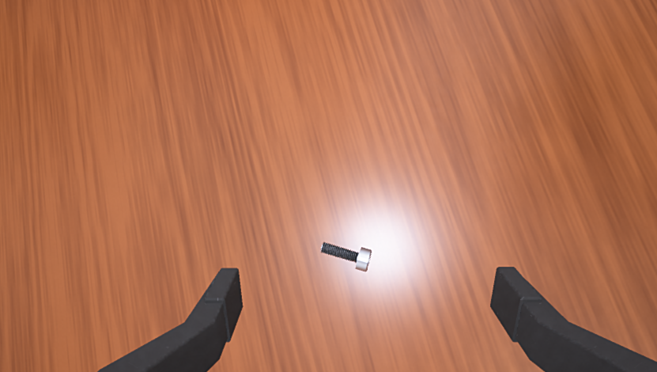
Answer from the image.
Question: In this picture, how far from the camera is the bolt located at column 349, row 255? Tell me briefly.
Answer: Looking through the camera, the bolt located at column 349, row 255 is about 17.4 cm away.

Question: distance camera the spot at column 90, row 198
Tell me briefly.
Answer: In this image, the depth of the spot at column 90, row 198 is roughly 21.4 cm.

Question: Give me the range from the camera to the spot at column 8, row 343. Tell me briefly.
Answer: In this image, the depth of the spot at column 8, row 343 is roughly 20.6 cm.

